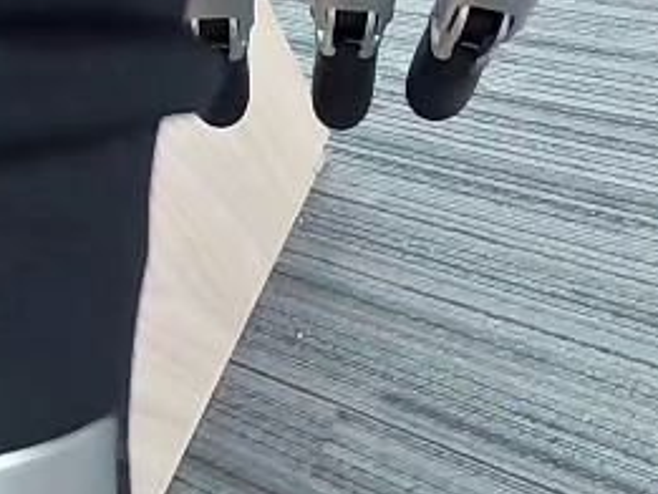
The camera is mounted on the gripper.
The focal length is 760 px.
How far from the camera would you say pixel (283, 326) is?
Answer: I'd estimate 68.1 centimeters.
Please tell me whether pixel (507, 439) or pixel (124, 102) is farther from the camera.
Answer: Pixel (507, 439) is further.
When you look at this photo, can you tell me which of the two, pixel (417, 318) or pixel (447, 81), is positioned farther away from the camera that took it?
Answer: Pixel (417, 318), it's more distant.
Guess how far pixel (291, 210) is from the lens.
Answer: I'd estimate 69.2 centimeters.
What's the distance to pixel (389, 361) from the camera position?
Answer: Pixel (389, 361) sits about 64.7 centimeters away.
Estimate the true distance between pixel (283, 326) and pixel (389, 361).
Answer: Roughly 10.1 centimeters in a straight line.
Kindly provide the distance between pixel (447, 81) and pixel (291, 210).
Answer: About 51.8 centimeters, straight-line.
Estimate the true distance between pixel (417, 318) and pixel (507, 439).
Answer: About 12.3 centimeters apart.
